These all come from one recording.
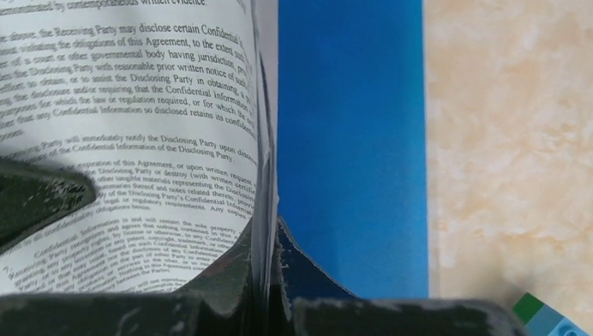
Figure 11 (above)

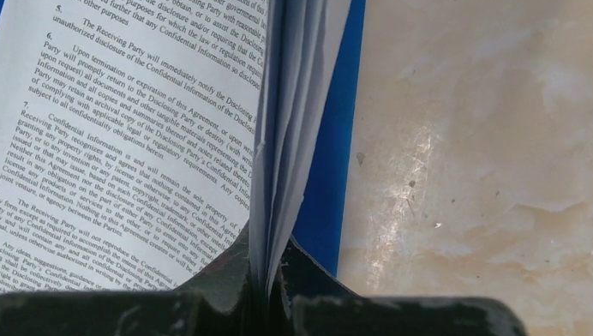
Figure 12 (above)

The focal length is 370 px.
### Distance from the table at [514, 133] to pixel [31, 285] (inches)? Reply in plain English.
Best guess: 10.3 inches.

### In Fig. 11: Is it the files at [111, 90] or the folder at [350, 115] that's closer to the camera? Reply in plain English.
The files, by the look of it.

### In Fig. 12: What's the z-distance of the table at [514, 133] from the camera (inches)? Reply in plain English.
Estimated at 6.3 inches.

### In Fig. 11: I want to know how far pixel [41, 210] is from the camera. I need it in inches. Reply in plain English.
5.9 inches.

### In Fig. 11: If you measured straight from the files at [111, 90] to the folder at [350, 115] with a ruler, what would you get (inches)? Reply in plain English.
Close to 7.1 inches.

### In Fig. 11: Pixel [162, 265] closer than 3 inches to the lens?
Nope

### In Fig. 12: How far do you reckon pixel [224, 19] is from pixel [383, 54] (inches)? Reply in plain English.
Somewhere around 2.8 inches.

